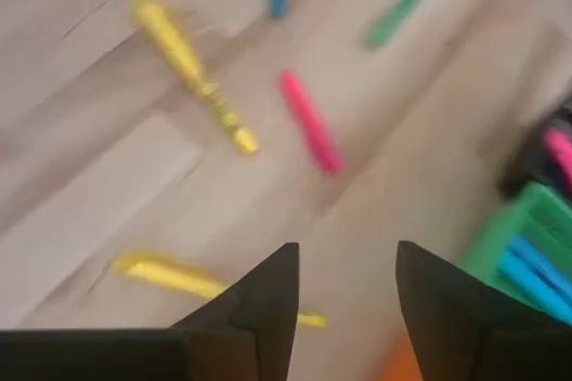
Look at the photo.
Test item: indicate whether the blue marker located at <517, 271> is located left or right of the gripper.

Right for the blue marker located at <517, 271>.

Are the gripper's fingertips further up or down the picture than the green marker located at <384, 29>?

The gripper's fingertips are further down in the picture.

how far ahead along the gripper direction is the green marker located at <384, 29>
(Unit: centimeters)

24.2 cm forward.

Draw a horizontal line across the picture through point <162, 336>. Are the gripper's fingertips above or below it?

In the picture, the gripper's fingertips are above point <162, 336>.

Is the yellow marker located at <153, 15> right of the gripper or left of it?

Left, judging by the image.

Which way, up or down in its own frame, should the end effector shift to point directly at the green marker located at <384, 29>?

For pointing at the green marker located at <384, 29>, the required vertical shift in the gripper's own frame is up.

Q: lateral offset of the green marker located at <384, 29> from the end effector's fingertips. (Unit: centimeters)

Maybe 4.7 cm to the right.

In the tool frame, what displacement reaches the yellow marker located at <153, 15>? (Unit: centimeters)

You'd move 12.5 cm to the left, 8.8 cm up and 17.6 cm forward.

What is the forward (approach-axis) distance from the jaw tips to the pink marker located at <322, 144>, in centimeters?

Looks like 16.0 cm.

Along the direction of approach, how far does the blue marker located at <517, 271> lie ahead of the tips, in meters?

0.140 m forward.

